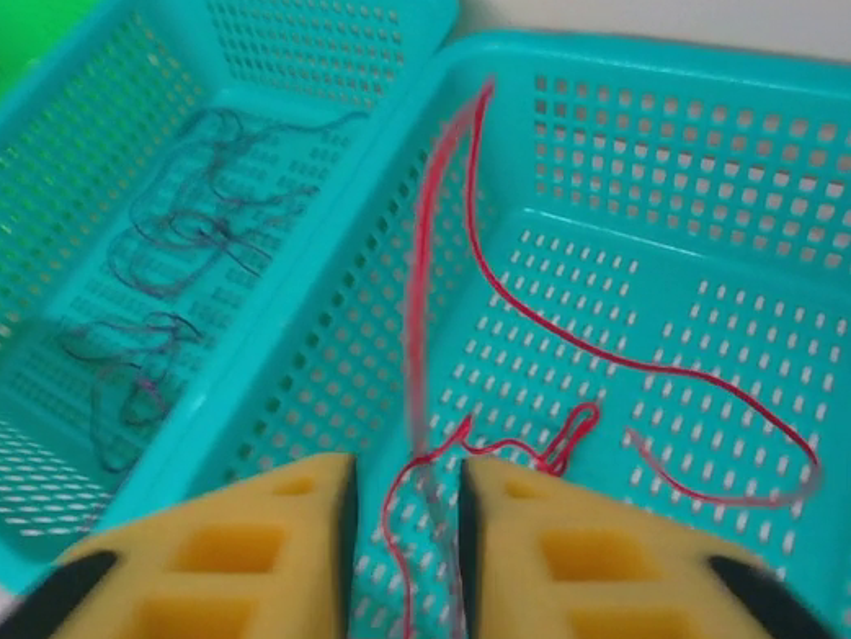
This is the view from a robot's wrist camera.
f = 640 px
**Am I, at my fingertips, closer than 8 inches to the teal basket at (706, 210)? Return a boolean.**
false

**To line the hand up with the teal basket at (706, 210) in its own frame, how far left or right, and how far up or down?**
right: 5.9 inches, down: 2.0 inches

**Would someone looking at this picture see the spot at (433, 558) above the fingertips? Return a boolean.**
false

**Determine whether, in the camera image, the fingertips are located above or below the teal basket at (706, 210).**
below

